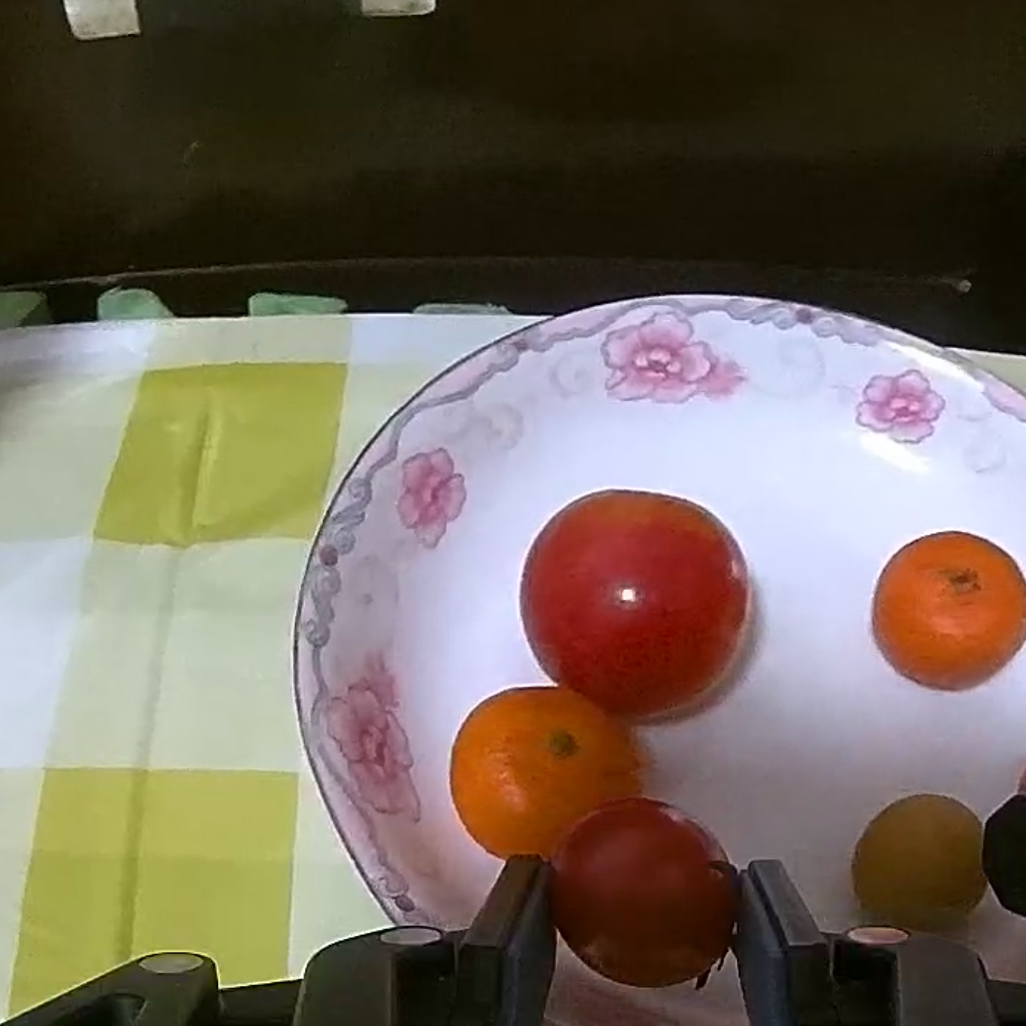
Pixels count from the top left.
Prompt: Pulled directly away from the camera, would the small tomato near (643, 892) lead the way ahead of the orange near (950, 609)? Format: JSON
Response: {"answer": "no"}

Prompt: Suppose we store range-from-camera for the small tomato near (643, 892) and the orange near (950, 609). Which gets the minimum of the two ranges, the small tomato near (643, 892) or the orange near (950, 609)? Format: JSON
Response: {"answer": "the small tomato"}

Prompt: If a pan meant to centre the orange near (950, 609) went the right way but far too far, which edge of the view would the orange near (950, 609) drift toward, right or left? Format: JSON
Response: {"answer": "left"}

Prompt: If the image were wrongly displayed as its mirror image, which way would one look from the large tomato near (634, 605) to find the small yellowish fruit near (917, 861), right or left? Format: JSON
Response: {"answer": "left"}

